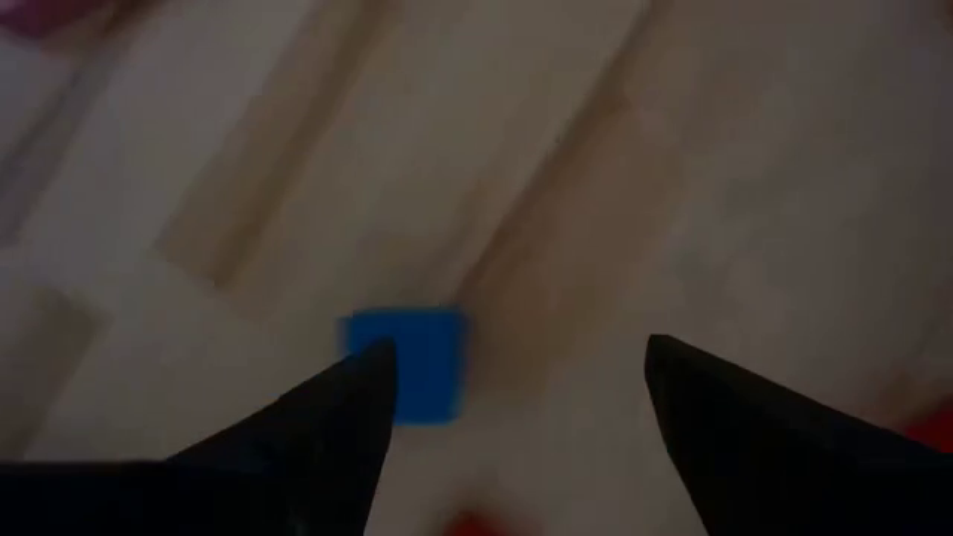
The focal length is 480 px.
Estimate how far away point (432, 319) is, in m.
0.133
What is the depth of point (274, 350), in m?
0.163
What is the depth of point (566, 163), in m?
0.158
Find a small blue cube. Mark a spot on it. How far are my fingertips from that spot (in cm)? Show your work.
Where the fingertips would meet: pixel (524, 356), depth: about 11.0 cm
Small blue cube: pixel (425, 329), depth: about 13.3 cm
Forward = object depth - fingertip depth = 13.3 - 11.0 = 2.3 cm
Right of the fingertips: about -2.5 cm
Down from the fingertips: about -0.3 cm
Total distance = sqrt(forward^2 + right^2 + down^2) = sqrt(2.3^2 + (-2.5)^2 + (-0.3)^2) = 3.4 cm
